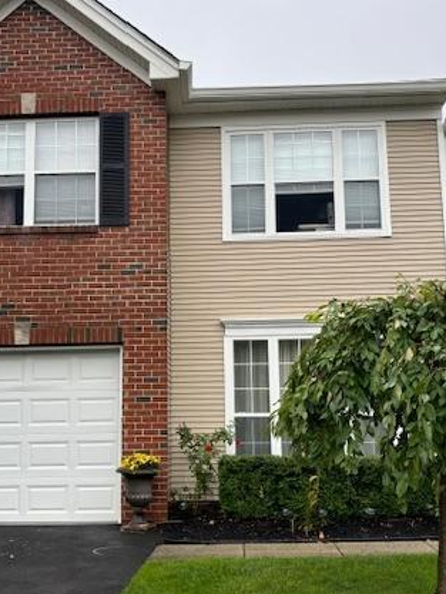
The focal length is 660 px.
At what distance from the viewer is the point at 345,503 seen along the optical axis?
8501 millimetres

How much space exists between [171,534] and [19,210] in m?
4.87

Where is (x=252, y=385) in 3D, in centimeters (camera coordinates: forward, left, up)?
(969, -44, -130)

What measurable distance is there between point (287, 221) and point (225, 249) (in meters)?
1.03

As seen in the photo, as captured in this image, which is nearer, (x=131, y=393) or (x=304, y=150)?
(x=131, y=393)

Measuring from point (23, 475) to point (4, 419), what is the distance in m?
0.78

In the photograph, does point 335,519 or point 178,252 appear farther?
point 178,252

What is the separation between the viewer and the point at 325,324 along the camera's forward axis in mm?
4698

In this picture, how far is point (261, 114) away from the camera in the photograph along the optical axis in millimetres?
10257

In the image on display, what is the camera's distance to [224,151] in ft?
33.6

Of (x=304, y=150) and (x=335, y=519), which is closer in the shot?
(x=335, y=519)

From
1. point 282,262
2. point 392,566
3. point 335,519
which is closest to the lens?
point 392,566

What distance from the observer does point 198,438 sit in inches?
364

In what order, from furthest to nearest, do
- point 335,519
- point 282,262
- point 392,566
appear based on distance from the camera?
point 282,262 > point 335,519 > point 392,566

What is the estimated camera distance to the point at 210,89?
990cm

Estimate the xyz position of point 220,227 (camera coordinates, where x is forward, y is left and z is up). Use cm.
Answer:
(1011, 5, 106)

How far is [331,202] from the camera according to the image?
10.2 m

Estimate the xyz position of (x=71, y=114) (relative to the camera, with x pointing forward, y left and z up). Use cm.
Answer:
(927, 213, 257)

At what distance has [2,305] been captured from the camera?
8.74 metres

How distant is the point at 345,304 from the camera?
15.3 feet

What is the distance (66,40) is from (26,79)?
0.81 metres

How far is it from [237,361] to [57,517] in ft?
11.0

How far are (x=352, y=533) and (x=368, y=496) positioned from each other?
2.66 feet
